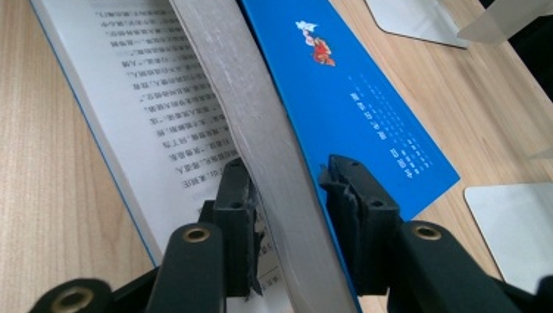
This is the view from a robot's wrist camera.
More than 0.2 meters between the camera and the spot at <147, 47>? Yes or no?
no

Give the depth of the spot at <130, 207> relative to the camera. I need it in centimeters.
That's 13.0 centimeters.

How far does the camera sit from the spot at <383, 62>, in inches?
Somewhere near 10.7 inches.

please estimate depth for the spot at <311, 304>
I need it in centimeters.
That's 7.9 centimeters.

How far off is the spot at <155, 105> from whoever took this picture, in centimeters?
Approximately 14.7 centimeters.

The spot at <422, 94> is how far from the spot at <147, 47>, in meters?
~0.220 meters

